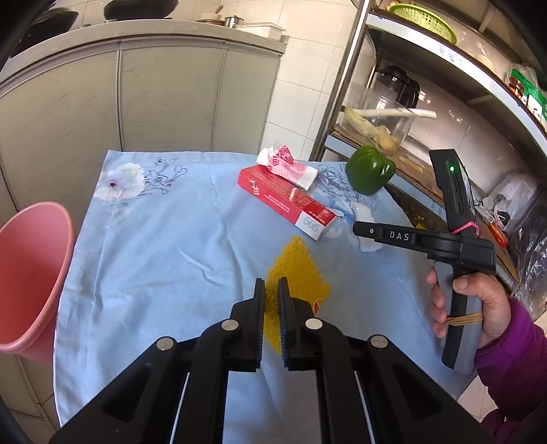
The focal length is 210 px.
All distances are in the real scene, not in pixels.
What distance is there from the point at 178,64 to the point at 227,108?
329mm

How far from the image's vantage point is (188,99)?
23.14 inches

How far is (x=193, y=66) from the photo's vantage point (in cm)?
50.4

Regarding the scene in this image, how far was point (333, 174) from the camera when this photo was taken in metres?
0.378

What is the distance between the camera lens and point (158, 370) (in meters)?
0.051

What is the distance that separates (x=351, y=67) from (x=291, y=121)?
614mm

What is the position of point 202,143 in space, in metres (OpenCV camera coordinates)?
(-0.286, -0.364, 0.780)

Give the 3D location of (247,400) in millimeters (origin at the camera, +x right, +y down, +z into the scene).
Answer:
(-18, 123, 117)

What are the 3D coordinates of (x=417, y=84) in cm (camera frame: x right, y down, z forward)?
(49.2, -50.1, 45.0)

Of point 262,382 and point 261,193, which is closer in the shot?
point 262,382

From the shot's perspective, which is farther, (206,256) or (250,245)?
(250,245)

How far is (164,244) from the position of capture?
0.649 ft

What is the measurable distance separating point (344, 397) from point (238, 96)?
97.4cm

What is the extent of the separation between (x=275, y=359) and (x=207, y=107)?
2.717 feet

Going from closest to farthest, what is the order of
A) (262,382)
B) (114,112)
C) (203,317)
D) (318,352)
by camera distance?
(318,352) → (262,382) → (203,317) → (114,112)

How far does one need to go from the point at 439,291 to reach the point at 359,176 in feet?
0.839

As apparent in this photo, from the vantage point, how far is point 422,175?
0.490m

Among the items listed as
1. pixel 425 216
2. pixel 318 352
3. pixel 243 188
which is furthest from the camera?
pixel 425 216

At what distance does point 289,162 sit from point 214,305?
0.752ft

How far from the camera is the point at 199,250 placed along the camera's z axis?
0.672 feet

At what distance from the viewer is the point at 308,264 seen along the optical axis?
0.530 feet

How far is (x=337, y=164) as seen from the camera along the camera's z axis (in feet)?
1.299

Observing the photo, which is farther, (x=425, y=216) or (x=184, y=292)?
(x=425, y=216)
